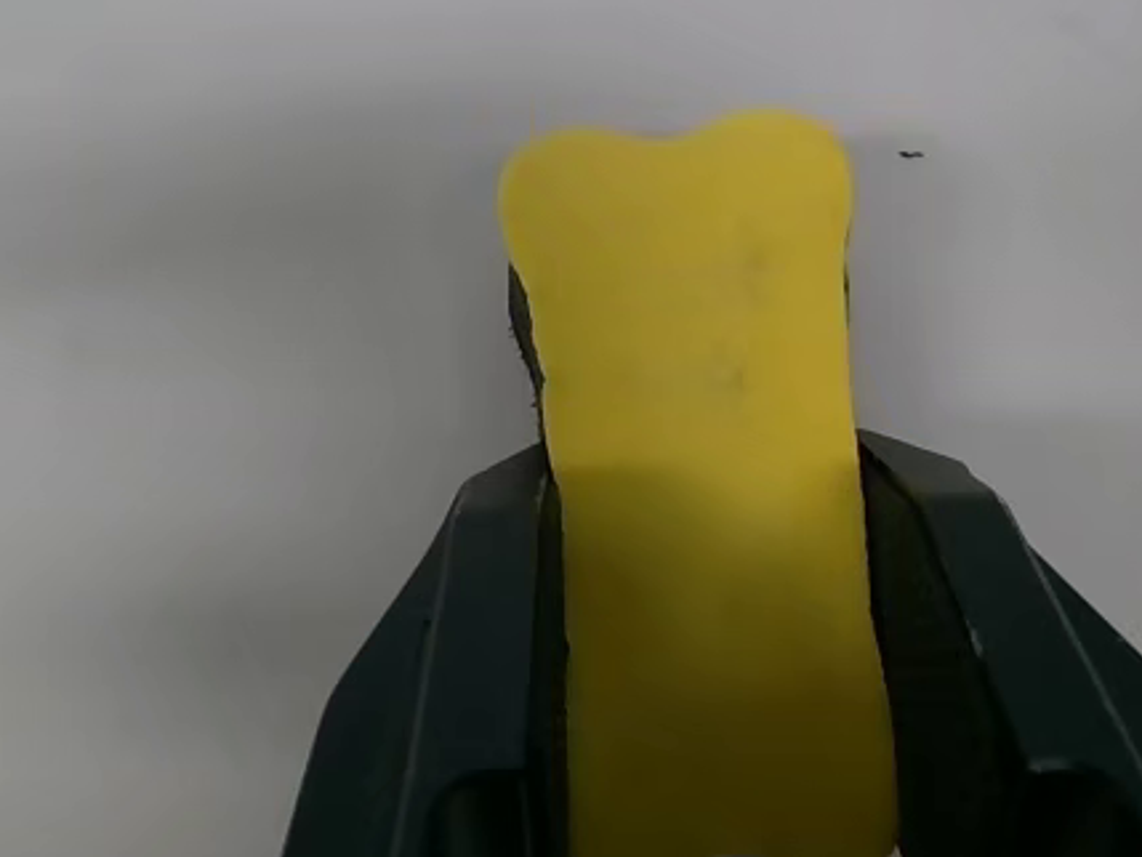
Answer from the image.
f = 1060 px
To fit around the eraser, the fingers should spread 2.4 cm.
In the real world, the longest dimension of the eraser is about 5.9 cm.
Measured from the camera, the eraser is 8.4 cm away.
